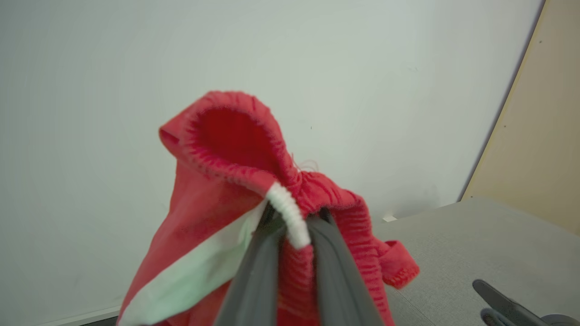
distance from camera to the grey sofa at pixel (476, 244):
24.4 inches
nearer the camera, the surface at (255, 22) or the surface at (438, 62):
the surface at (255, 22)
the surface at (120, 175) z distance from camera:
19.0 inches
estimated depth of the surface at (106, 122):
17.1 inches
the surface at (241, 17) depth (from camera):
19.2 inches
the surface at (52, 309) camera depth:
19.8 inches
the surface at (438, 62) distance from the grey sofa at pixel (476, 244):
26.9 inches
estimated depth of the surface at (135, 84):
17.2 inches
